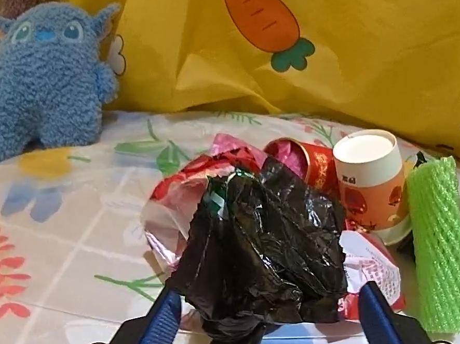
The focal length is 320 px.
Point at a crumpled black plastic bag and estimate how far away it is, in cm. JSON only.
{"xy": [268, 254], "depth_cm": 11.4}
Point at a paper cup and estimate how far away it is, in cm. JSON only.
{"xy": [369, 186], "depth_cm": 23.2}
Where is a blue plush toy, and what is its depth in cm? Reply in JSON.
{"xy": [40, 82], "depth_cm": 25.4}
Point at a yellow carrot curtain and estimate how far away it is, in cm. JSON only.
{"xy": [378, 10], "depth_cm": 33.2}
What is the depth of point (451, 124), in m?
0.399
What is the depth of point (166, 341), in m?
0.097
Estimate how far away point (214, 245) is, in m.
0.114
